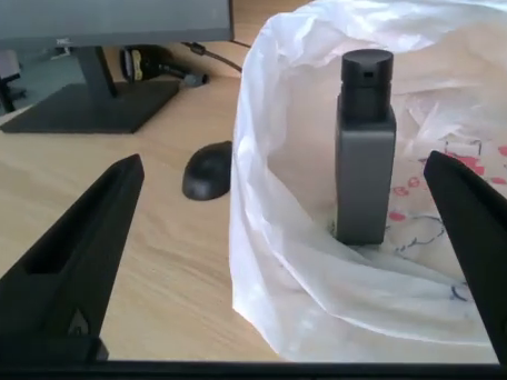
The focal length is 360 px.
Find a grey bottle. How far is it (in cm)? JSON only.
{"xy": [364, 147], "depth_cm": 23.6}
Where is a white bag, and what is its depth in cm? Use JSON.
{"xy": [284, 202], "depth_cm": 24.6}
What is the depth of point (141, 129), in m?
0.517
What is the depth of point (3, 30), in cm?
54.3
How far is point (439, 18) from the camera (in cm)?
29.3
